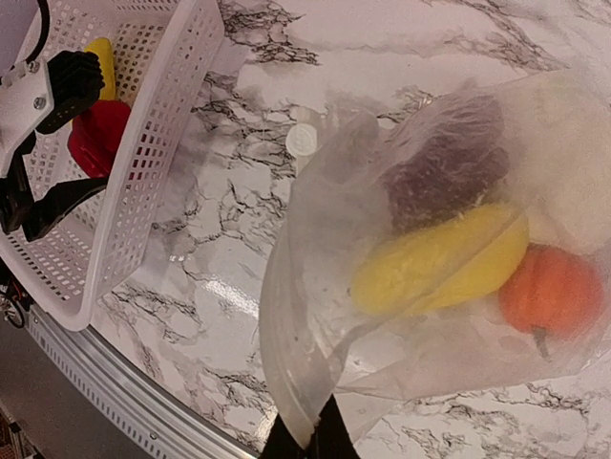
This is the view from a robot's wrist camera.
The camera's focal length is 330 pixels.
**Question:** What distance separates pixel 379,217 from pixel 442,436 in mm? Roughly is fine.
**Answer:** 218 mm

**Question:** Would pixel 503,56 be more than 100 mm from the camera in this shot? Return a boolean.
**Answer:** true

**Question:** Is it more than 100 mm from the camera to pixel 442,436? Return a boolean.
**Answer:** true

